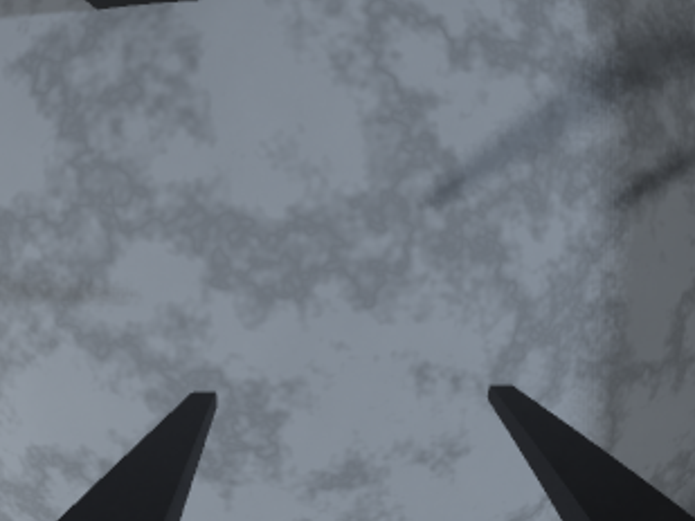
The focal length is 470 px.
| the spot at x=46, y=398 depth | 15 centimetres |
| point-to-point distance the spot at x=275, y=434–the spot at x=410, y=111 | 13 centimetres |
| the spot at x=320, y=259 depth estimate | 16 centimetres |
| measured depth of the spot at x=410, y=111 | 15 centimetres |
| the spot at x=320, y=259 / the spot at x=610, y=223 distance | 12 centimetres |
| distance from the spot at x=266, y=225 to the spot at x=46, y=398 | 11 centimetres |
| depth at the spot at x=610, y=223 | 17 centimetres |
